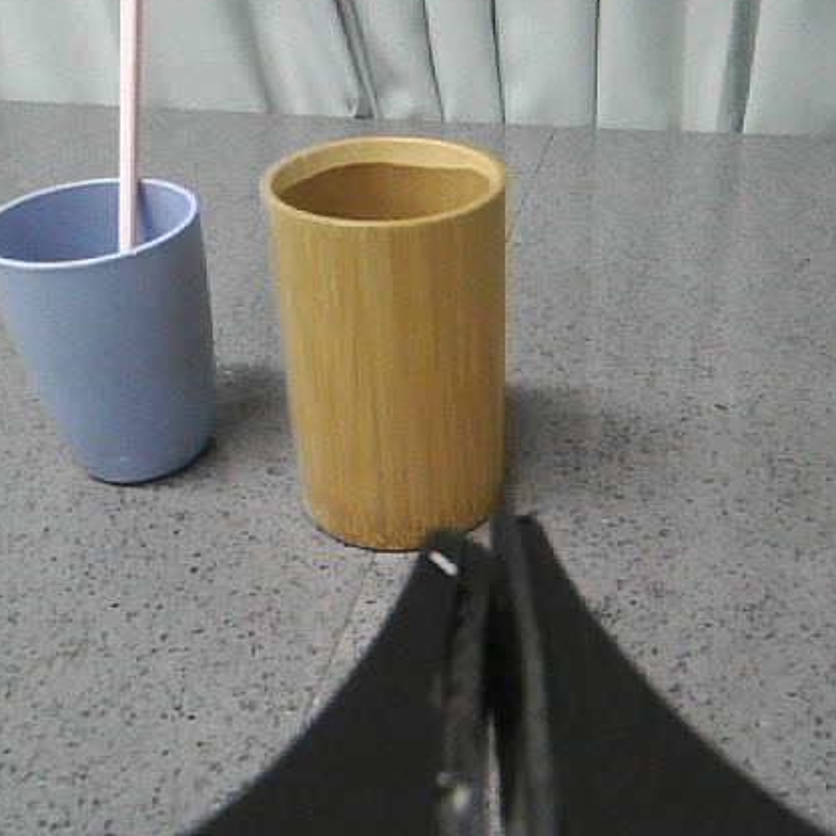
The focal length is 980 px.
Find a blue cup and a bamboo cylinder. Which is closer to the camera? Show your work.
Blue cup: at (109, 325), depth ~ 34.8 cm
Bamboo cylinder: at (385, 225), depth ~ 29.4 cm
Depths: 29.4 < 34.8
Closer: bamboo cylinder
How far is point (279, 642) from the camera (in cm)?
32.4
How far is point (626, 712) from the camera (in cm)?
7.5
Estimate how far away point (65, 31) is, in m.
0.817
